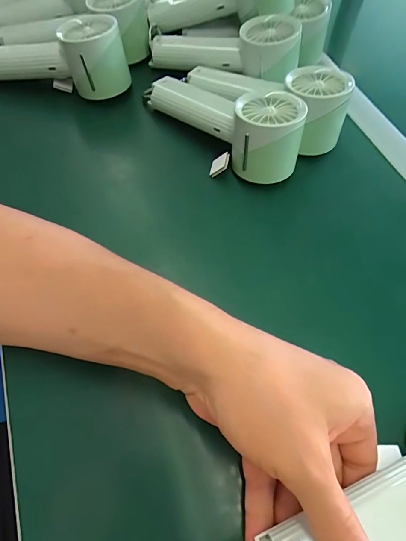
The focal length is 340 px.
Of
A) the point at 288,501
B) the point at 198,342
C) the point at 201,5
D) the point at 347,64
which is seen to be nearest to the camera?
the point at 198,342

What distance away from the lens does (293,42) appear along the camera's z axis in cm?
34.2

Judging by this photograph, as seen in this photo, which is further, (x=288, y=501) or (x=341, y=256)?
(x=341, y=256)

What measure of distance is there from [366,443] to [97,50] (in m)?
0.407

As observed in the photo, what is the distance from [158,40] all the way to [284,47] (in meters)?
0.159

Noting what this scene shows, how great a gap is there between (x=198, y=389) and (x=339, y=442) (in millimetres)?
85

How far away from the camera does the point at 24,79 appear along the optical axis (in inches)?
15.38

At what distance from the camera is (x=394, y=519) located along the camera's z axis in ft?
0.571

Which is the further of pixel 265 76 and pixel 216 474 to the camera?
pixel 265 76

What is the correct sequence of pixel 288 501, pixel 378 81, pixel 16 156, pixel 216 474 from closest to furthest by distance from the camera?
pixel 288 501 → pixel 216 474 → pixel 16 156 → pixel 378 81

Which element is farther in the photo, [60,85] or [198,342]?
[60,85]

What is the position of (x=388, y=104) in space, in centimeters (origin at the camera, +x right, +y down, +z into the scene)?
(67.8, -60.8, 125.0)

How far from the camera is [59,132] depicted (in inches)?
16.99

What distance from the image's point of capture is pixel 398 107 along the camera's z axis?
49.86 inches

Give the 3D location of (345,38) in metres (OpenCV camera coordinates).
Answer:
(0.407, -0.660, 0.973)

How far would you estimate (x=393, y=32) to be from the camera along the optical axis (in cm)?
102.0

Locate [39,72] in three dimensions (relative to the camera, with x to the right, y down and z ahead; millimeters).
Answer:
(-180, -219, 378)

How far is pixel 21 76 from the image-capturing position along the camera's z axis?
1.270 ft

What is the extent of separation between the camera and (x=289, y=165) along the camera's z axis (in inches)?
12.45

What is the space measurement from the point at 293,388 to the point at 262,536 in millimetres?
88

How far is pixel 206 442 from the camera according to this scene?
22.7cm

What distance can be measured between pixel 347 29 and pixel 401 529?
3.788 ft
